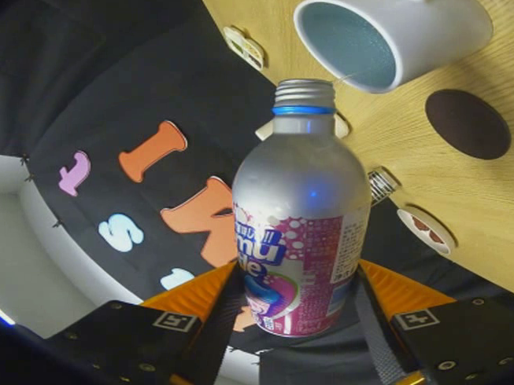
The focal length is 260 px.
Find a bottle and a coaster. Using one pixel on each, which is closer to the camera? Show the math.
Bottle: at (301, 212), depth ≈ 9.3 cm
Coaster: at (467, 123), depth ≈ 17.1 cm
Compare the depths: 9.3 < 17.1
Closer: bottle
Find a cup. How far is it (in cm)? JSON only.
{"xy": [409, 23], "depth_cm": 7.0}
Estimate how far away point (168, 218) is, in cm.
75.2
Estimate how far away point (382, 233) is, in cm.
80.6
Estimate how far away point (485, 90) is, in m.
0.13
